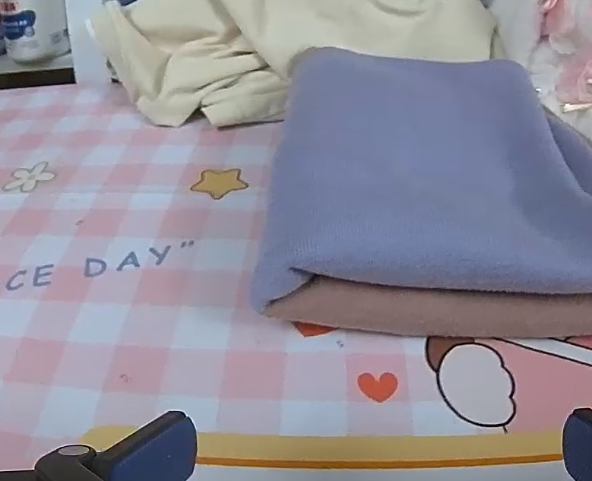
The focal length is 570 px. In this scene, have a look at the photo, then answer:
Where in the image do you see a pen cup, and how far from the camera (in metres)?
(27, 5), 0.514 metres

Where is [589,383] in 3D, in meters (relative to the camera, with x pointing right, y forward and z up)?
(0.131, 0.226, -0.064)

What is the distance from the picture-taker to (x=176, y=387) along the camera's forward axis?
0.232 metres

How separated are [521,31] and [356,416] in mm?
326

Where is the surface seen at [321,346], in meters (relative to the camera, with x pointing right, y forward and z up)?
(0.011, 0.250, -0.047)

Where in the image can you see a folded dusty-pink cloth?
(479,305)

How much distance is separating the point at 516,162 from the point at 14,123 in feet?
1.312

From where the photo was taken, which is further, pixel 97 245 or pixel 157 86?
pixel 157 86

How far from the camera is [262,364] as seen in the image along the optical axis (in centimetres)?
24.2

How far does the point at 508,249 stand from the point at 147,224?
0.202m

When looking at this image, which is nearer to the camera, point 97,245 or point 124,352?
point 124,352

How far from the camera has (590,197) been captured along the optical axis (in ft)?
0.797

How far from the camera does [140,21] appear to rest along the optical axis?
17.04 inches

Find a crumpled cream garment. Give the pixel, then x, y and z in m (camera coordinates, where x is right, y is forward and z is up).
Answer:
(259, 36), at (-0.032, 0.422, 0.159)

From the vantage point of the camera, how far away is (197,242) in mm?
310

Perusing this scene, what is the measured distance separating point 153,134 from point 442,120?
8.38 inches

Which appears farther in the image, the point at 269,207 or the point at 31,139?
the point at 31,139

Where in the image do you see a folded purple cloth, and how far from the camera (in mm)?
[426,180], 269 mm

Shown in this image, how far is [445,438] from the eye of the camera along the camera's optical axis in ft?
0.686

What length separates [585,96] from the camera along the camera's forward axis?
385mm

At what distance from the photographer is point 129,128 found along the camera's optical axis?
422 millimetres

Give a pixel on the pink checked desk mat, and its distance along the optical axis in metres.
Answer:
(39, 241), 0.314 metres
